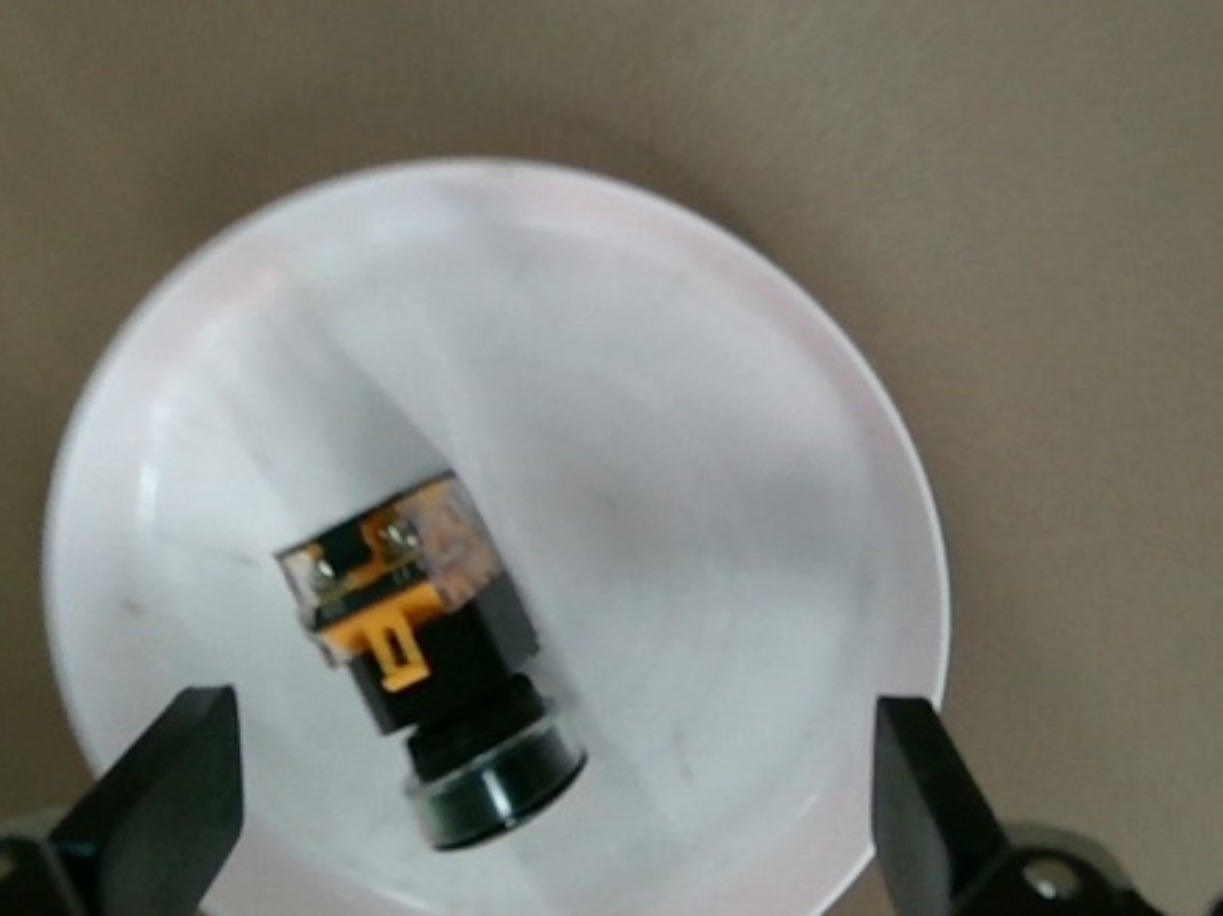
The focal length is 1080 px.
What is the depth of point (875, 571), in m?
0.223
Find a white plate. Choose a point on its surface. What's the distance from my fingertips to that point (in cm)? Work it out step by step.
Where the fingertips would meet: pixel (567, 721), depth ≈ 16.4 cm
White plate: pixel (691, 464), depth ≈ 22.8 cm
Ahead = object depth − fingertip depth = 22.8 − 16.4 = 6.4 cm
Right of the fingertips ≈ 2.2 cm
Down from the fingertips ≈ -3.1 cm
Distance = √(ahead² + right² + down²) = √(6.4² + 2.2² + (-3.1)²) = 7.4 cm
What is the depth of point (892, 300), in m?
0.223
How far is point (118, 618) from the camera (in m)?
0.234
